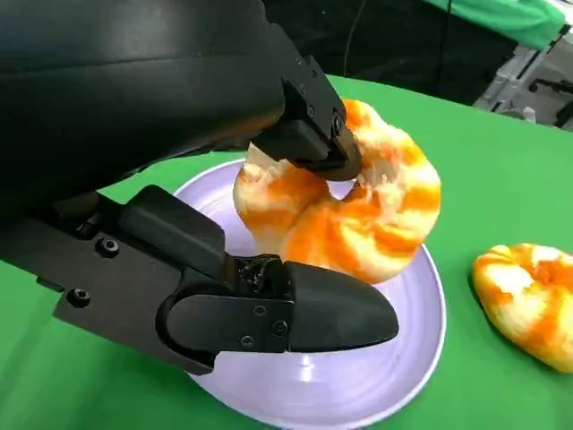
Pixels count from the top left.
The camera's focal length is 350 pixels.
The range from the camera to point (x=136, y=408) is 0.17 m.
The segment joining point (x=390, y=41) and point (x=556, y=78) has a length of 2.84 m.
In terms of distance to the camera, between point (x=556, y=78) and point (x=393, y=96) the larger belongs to point (x=556, y=78).
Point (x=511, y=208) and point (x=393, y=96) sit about 0.22 m from each other.
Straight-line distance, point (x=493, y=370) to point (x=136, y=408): 0.22 m.
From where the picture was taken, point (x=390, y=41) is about 0.75 m away.
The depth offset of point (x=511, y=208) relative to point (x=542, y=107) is -1.98 m.
